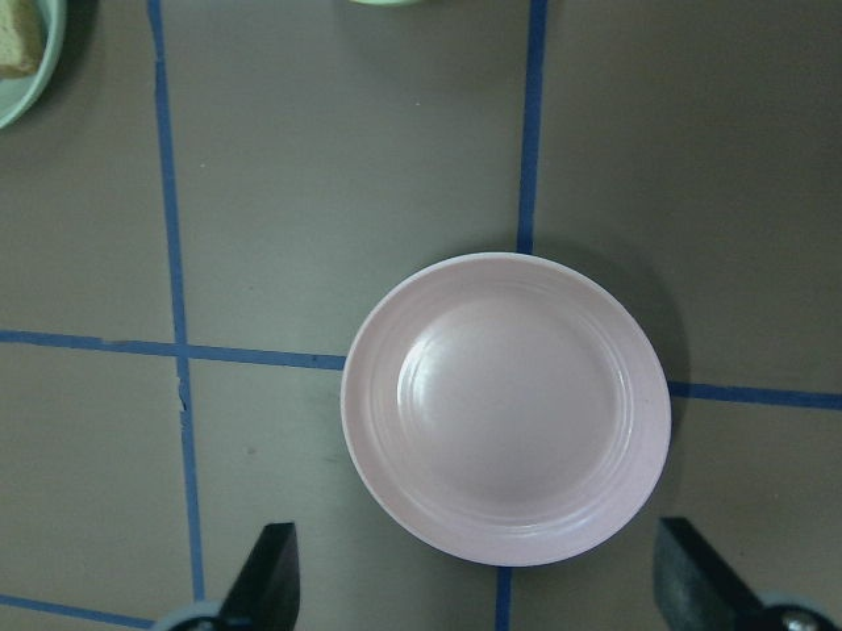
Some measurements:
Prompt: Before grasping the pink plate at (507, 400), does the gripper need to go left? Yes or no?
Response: no

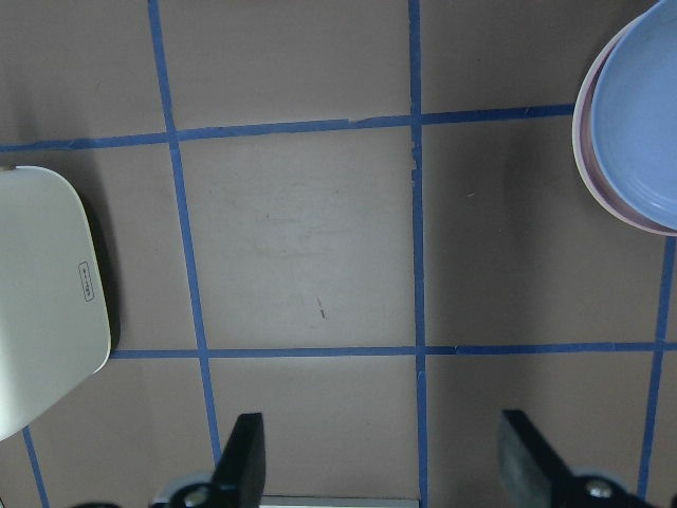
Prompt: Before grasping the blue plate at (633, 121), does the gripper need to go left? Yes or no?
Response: no

